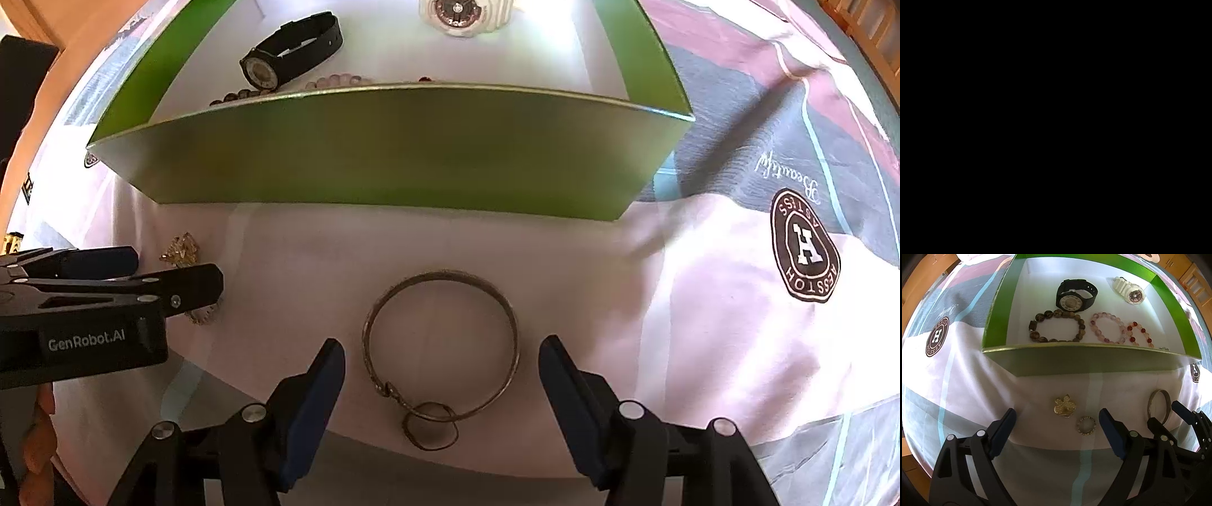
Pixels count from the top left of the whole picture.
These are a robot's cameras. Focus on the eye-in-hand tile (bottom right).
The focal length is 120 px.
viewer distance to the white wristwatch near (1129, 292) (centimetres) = 13.5
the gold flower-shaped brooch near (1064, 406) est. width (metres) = 0.021
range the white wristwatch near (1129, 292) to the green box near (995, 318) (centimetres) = 20.7
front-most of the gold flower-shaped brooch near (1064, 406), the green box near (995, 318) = green box
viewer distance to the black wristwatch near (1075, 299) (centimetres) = 12.3
